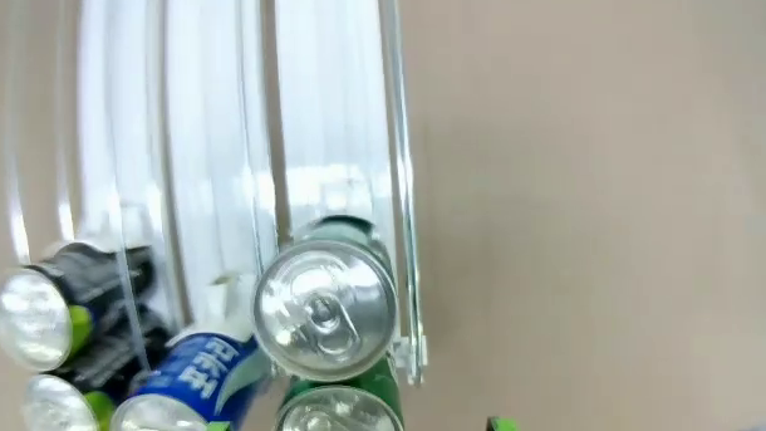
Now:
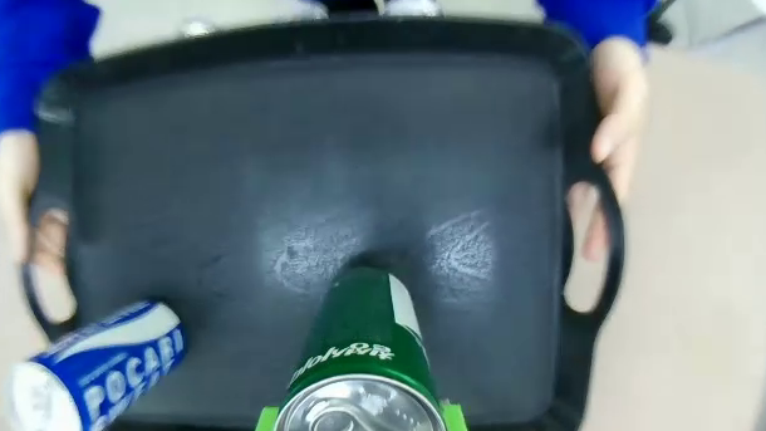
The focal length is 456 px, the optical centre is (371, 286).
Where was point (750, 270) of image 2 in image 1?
out of view
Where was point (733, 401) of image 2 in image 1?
out of view
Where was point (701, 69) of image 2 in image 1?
out of view
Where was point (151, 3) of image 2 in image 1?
out of view
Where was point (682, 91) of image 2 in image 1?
out of view
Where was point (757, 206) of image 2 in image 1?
out of view
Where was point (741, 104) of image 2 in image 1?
out of view
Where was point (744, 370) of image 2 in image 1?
out of view
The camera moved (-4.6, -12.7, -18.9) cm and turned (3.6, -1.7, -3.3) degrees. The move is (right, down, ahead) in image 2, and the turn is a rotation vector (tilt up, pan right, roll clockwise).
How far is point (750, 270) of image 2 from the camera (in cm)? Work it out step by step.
Match in image 1: out of view, so can't triangulate
Estimated depth ≈ 43.9 cm
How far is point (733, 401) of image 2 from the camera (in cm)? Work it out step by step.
Match in image 1: out of view, so can't triangulate
Estimated depth ≈ 47.1 cm
